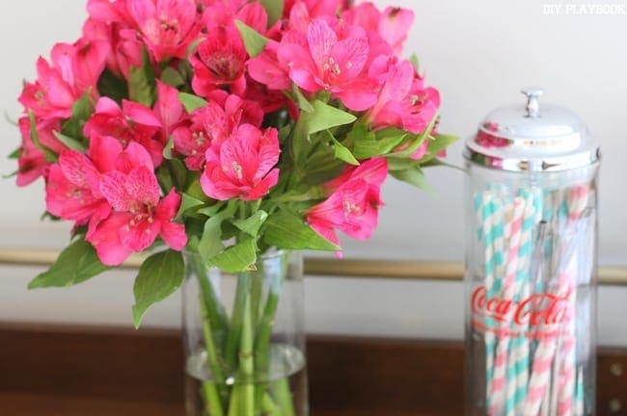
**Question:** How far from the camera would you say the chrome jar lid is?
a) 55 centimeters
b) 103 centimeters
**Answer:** b)

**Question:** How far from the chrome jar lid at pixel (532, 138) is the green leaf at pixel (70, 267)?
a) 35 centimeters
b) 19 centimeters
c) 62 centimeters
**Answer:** a)

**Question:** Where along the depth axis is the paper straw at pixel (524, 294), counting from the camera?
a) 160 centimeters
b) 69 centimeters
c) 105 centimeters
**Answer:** c)

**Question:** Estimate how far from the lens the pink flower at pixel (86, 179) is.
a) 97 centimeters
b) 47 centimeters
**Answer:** a)

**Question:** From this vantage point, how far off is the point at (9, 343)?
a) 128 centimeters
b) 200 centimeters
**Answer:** a)

